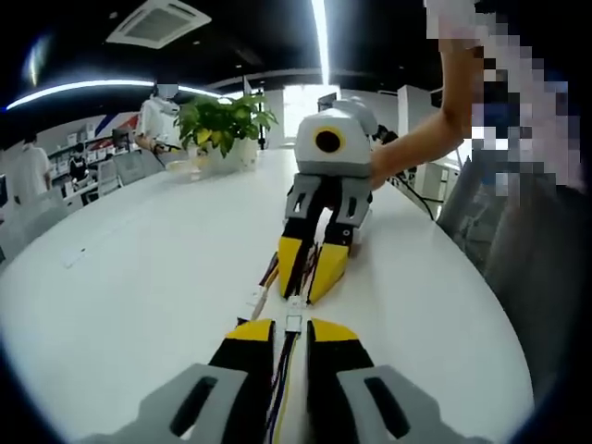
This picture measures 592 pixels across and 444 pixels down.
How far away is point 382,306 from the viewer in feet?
0.448

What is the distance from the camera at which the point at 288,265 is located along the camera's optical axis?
154 mm

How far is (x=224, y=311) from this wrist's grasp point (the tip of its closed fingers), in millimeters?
55

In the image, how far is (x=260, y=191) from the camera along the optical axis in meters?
0.430

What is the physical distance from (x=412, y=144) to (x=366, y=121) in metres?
0.148

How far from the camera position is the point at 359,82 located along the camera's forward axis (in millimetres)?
3933

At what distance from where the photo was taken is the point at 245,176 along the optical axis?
23.47 inches

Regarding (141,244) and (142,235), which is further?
(142,235)

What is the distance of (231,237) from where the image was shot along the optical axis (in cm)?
24.0

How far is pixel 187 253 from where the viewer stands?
0.205 meters

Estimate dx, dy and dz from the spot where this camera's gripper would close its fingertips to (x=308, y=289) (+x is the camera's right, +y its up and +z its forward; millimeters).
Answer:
(14, 1, 35)

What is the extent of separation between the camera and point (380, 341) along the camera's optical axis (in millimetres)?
108

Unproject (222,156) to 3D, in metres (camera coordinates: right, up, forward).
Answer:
(-0.238, 0.239, 0.578)

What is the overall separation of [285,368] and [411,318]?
0.101 metres

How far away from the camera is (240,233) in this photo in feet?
0.820

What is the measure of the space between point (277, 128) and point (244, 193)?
5.311 meters

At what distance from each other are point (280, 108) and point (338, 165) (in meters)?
5.647

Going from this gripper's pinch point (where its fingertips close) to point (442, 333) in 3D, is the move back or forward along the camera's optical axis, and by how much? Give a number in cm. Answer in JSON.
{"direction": "back", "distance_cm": 2.3}

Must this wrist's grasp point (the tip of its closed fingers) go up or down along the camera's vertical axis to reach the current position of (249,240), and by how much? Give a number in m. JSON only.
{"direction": "up", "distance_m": 0.038}

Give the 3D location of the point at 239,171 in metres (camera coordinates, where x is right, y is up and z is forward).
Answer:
(-0.203, 0.211, 0.666)

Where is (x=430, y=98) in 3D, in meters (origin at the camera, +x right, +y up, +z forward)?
(3.359, 3.257, 3.115)

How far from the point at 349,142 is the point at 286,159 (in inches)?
33.56

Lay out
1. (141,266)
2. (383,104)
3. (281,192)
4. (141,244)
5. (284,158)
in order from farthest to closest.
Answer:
1. (383,104)
2. (284,158)
3. (281,192)
4. (141,244)
5. (141,266)

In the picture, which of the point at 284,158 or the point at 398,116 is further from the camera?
the point at 398,116

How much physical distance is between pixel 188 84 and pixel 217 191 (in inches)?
218.81

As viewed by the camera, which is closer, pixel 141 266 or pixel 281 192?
pixel 141 266

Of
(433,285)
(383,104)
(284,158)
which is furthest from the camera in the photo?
(383,104)
